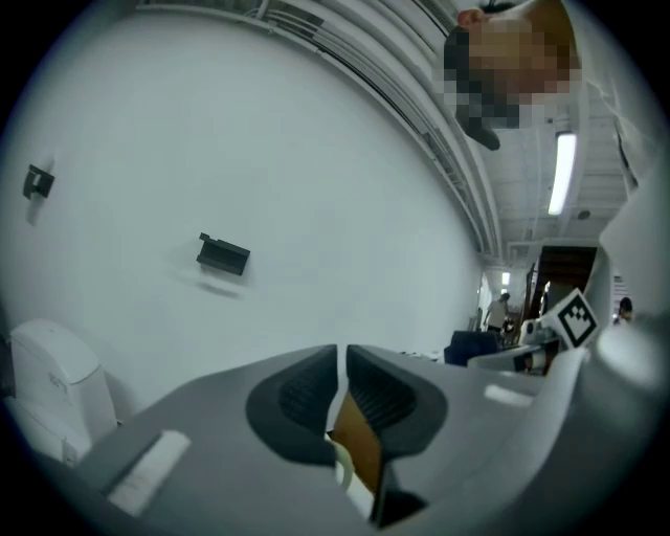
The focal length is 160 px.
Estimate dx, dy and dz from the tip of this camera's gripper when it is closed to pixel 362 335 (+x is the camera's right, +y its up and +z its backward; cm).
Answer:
(14.2, -36.2, -80.8)

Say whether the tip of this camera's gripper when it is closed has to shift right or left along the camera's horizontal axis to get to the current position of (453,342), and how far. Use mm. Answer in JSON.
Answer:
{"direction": "right", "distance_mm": 166}

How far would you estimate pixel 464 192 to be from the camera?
1701mm

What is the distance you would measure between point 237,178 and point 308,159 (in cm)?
35.4

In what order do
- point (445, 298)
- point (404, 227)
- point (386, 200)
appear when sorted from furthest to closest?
point (445, 298) > point (404, 227) > point (386, 200)

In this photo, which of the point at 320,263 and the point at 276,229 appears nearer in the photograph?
the point at 276,229

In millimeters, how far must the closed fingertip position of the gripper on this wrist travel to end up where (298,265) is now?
613

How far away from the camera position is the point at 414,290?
1.208m

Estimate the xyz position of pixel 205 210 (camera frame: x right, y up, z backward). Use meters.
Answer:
(-0.505, 0.219, -0.475)

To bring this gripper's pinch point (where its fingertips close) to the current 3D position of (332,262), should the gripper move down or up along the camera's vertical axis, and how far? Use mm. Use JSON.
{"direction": "up", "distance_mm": 84}

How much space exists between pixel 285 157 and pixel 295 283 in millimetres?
590

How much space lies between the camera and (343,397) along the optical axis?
86.6 cm

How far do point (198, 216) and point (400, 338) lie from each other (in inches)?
56.83

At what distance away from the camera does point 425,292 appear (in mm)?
1327

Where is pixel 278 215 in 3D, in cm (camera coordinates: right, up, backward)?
(-25.5, 22.9, -63.3)

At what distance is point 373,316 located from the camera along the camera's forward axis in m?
0.958

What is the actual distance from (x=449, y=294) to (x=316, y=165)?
1.996 meters

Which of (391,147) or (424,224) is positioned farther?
(424,224)

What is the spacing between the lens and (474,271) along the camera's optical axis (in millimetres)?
2578

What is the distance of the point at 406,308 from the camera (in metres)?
1.159

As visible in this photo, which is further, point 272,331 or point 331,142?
point 331,142

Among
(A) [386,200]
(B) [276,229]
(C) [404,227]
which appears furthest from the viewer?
(C) [404,227]

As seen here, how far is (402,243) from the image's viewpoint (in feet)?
3.589

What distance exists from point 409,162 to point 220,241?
1.525m

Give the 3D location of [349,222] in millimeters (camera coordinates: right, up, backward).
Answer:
(59, 249, -830)

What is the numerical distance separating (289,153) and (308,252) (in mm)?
492

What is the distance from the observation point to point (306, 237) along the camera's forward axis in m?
0.704
